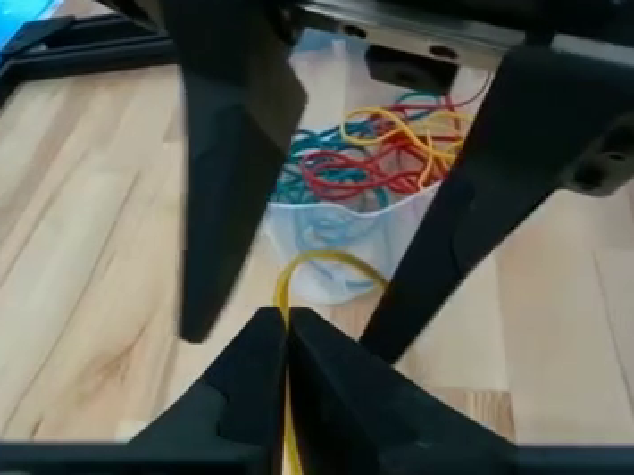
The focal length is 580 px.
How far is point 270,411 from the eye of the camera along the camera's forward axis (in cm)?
6.6

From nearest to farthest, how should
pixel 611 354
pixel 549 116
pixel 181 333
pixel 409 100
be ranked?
pixel 549 116 < pixel 181 333 < pixel 611 354 < pixel 409 100

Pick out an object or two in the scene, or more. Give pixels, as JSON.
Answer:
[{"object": "bin", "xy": [370, 200]}]

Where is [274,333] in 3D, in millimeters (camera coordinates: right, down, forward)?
(-7, 15, 93)

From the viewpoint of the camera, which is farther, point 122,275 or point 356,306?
point 122,275

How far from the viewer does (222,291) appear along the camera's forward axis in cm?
12.9

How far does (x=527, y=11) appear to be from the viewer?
0.114m

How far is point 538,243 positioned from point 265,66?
22.1cm

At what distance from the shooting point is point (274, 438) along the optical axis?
0.060 m

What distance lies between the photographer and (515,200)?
10.6 centimetres

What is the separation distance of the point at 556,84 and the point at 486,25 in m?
0.031

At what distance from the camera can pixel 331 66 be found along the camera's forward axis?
1.453 feet

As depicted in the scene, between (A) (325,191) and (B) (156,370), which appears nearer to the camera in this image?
(B) (156,370)

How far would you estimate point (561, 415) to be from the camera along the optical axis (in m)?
0.248

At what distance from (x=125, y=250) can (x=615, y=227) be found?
267 millimetres

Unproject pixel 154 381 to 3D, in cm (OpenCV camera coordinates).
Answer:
(-8.2, 7.2, 28.1)

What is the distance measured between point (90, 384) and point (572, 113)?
26.2 cm

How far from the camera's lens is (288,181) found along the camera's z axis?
1.137ft
